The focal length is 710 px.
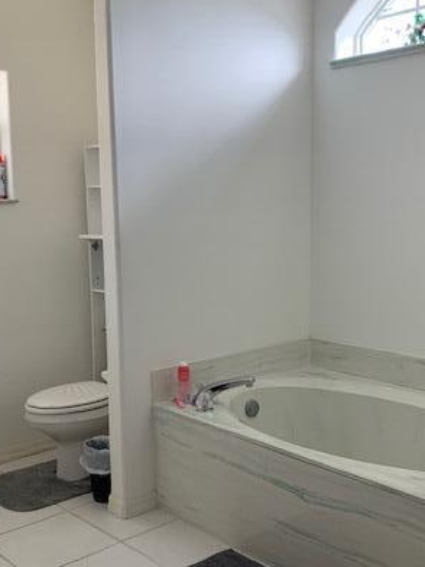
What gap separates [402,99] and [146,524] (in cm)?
208

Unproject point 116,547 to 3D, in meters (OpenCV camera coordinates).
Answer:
(-0.37, 1.01, 2.65)

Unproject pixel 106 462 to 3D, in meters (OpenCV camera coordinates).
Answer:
(-0.46, 0.78, 3.03)

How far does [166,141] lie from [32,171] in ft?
3.29

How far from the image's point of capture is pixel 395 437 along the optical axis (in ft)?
9.88

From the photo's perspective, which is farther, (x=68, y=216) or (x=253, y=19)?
(x=68, y=216)

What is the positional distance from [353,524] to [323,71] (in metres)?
2.12

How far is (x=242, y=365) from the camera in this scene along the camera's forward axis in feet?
10.6

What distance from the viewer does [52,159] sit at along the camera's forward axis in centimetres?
364

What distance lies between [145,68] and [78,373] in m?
1.76

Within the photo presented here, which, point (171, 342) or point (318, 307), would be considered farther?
point (318, 307)

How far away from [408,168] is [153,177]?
1.10m

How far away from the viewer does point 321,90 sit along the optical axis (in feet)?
11.2

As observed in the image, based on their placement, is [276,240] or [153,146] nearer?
[153,146]

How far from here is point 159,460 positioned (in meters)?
2.96

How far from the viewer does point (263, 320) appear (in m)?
3.34

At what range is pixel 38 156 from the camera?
3587 millimetres

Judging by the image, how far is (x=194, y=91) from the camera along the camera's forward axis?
296 centimetres

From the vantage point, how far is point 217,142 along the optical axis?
306 cm

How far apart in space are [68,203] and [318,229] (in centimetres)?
131

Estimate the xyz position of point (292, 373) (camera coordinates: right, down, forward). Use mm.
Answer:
(386, 436, 3397)
